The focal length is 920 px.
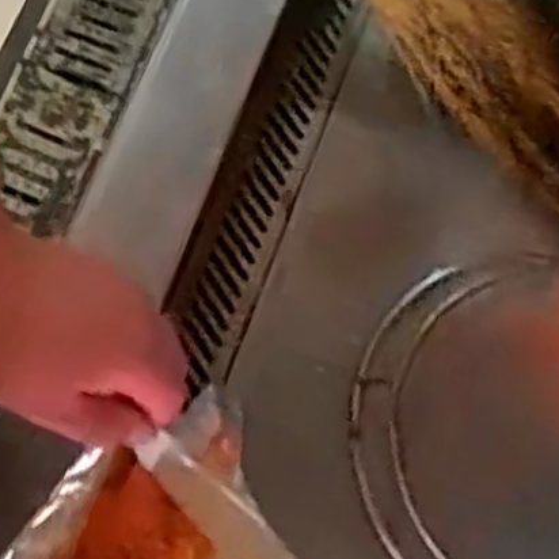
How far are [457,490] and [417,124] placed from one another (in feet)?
0.832

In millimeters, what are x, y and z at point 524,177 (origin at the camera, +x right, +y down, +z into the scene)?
(168, -74, 674)

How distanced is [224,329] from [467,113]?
228 millimetres

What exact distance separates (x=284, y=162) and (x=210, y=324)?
13.3 centimetres

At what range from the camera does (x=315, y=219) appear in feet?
2.243

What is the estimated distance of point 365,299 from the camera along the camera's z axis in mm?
679

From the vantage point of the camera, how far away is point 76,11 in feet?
4.410

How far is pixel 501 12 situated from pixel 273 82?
0.166 metres

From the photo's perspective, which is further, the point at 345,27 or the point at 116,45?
the point at 116,45

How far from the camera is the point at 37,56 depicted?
1.348 meters

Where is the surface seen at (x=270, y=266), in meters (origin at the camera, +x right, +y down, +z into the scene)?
(-0.007, -0.010, 0.682)

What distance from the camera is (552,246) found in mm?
677

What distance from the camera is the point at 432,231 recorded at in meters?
0.682

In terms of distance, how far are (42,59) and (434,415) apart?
3.031 ft

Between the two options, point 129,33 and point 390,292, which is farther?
point 129,33

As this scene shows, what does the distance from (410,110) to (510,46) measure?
7.9cm

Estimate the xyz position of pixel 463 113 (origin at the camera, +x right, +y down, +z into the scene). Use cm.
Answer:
(12.8, -11.8, 66.5)

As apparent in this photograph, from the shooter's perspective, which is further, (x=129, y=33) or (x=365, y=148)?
(x=129, y=33)

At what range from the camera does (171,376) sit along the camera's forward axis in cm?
43.7

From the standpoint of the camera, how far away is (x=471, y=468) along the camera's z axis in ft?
2.226

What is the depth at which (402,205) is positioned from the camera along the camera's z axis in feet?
2.243
